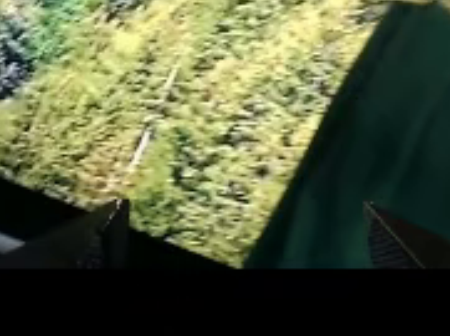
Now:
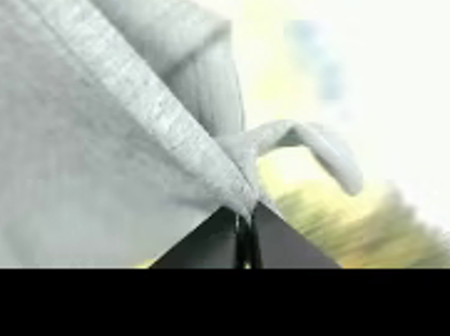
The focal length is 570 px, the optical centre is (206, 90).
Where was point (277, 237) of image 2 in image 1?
on the gripper
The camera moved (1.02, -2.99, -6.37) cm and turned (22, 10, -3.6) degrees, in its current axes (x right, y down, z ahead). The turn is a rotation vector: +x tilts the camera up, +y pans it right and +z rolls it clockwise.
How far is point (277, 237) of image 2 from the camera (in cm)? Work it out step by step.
Match in image 1: it moves with the camera, so can't triangulate
Depth by eye ≈ 16.1 cm
